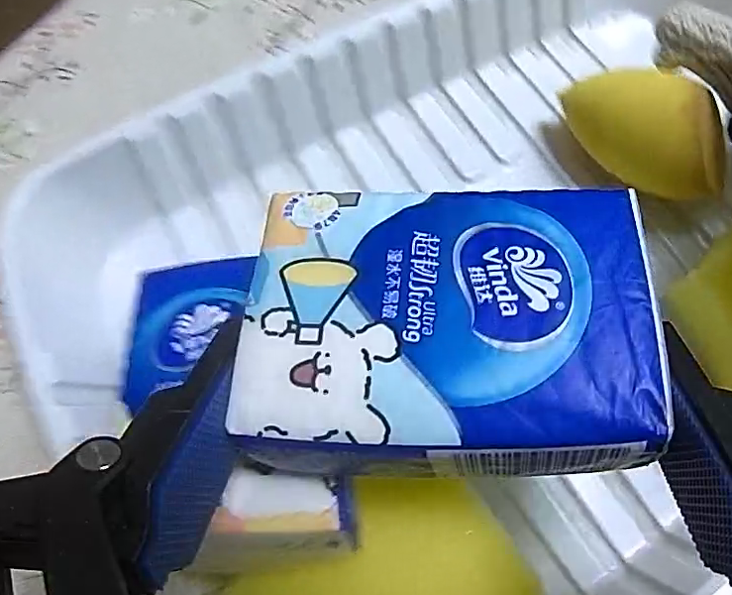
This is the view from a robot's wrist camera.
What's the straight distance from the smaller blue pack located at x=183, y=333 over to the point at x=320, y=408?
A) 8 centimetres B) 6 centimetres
B)
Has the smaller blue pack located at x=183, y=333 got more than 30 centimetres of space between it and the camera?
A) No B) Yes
A)
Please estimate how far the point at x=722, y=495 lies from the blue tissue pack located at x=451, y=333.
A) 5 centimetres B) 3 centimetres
A)
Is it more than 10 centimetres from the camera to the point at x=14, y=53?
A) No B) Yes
B)
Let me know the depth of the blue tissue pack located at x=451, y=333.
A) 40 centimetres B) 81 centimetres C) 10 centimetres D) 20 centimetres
C)
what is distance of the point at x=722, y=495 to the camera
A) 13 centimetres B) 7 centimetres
B)
